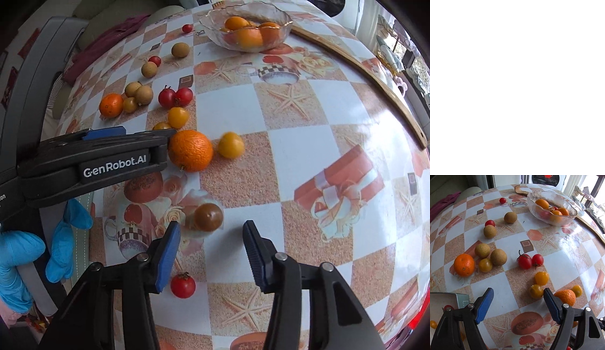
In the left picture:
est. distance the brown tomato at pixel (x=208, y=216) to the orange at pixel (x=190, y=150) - 4.9 cm.
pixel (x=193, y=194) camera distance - 14.3 cm.
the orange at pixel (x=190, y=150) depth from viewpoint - 11.9 cm.
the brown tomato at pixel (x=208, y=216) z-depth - 11.5 cm.
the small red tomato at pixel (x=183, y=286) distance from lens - 11.2 cm.
